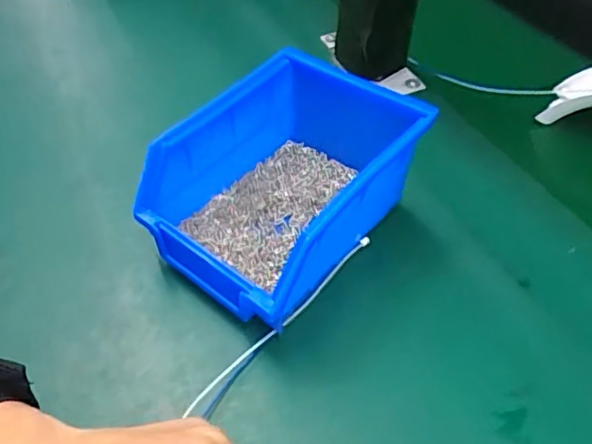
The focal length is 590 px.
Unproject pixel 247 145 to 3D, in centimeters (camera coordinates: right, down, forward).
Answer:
(-3.3, -5.0, 37.4)

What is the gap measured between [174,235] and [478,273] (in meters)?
0.173

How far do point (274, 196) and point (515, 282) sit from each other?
0.145 m

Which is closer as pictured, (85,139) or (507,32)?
(85,139)

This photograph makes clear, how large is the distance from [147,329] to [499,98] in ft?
1.000

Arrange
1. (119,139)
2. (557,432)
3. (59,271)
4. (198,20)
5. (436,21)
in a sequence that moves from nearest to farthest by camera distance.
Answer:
(557,432), (59,271), (119,139), (198,20), (436,21)

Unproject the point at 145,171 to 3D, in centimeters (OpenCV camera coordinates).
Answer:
(-8.5, -2.8, 31.8)

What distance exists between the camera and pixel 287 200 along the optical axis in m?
0.374

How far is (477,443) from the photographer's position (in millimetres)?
288

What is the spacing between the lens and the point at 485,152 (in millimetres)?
423

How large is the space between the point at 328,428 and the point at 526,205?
19.0 cm

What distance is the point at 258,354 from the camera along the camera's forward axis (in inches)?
12.12

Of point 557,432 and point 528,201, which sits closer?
point 557,432

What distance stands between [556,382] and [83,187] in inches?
11.77

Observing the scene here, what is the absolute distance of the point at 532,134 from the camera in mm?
455

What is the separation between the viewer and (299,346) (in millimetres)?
313

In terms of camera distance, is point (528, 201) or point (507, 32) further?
point (507, 32)

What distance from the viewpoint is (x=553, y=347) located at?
0.321 meters

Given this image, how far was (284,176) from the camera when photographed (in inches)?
15.18

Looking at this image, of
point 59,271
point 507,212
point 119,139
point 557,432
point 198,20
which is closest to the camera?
point 557,432

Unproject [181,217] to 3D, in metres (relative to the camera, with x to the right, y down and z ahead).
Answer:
(-0.071, -0.003, 0.351)

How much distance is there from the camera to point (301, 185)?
0.382m

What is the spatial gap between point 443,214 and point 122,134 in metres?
0.237
